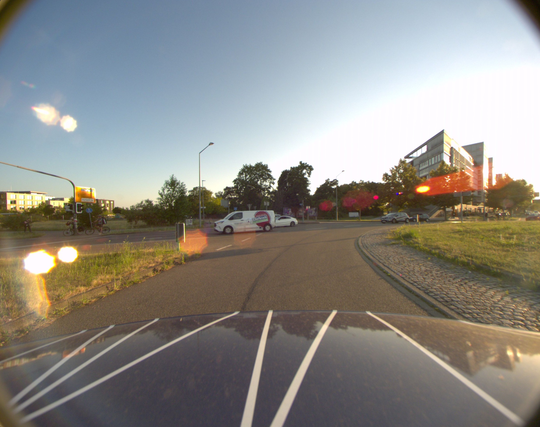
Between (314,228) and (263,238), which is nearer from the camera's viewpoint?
(263,238)

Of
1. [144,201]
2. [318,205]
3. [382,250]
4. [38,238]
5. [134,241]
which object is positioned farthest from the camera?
[318,205]

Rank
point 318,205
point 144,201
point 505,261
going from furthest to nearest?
point 318,205, point 144,201, point 505,261

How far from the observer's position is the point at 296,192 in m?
56.3

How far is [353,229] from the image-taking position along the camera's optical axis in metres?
17.7

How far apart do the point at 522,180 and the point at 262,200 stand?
7596 cm

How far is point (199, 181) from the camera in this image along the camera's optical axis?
2402cm

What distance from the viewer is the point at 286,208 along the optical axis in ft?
169

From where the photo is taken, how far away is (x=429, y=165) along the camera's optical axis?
71431 millimetres

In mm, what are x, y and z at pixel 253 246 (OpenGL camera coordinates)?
(-928, -1617, -9901)

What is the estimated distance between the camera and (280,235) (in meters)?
14.4

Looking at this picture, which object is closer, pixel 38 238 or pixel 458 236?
pixel 458 236

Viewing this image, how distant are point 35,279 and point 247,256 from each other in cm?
560

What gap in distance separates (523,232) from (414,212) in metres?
62.6

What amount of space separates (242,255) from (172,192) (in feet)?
86.1

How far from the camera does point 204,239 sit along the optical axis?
13.5 meters

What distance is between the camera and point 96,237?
1685 centimetres

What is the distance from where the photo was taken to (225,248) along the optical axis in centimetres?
945

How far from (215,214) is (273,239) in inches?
2763

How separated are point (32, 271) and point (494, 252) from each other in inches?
541

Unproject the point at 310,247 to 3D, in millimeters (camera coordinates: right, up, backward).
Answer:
(1868, -1527, -9097)

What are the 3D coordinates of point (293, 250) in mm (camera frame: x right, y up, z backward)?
(1013, -1549, -8427)

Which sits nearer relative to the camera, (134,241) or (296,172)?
(134,241)
